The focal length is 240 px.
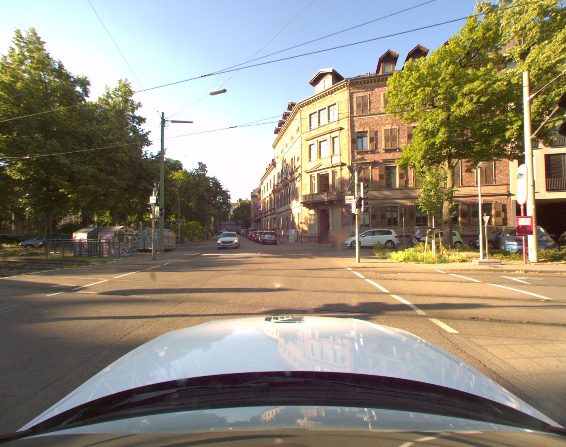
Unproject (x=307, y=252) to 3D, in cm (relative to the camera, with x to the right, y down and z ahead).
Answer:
(166, 196, 1634)

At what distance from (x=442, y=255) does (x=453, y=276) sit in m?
4.47

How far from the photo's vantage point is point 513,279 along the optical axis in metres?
7.02

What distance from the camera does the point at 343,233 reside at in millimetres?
25338

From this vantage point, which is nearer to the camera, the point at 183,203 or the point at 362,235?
the point at 362,235

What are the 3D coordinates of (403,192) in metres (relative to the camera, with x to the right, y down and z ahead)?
(11.83, -3.06, 23.83)

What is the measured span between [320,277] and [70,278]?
8.46 meters

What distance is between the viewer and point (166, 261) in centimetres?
1274

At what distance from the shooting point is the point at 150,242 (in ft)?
57.0

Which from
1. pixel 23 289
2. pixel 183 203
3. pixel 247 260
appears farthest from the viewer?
pixel 183 203

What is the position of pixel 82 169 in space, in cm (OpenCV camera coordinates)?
(-1268, -337, 1524)

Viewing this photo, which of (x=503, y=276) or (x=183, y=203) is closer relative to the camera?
(x=503, y=276)

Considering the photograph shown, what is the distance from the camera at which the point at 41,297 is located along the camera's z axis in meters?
5.58

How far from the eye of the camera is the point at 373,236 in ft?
67.5

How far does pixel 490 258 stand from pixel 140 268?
15331mm

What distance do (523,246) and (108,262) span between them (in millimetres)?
20661

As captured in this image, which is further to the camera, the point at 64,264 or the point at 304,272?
the point at 64,264

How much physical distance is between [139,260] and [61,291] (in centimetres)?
710

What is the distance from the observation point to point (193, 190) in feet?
133

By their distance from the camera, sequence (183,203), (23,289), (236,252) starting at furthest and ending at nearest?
(183,203)
(236,252)
(23,289)

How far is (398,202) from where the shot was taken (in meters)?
23.9

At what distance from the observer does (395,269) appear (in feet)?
29.0

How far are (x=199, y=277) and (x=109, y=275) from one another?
3547 mm
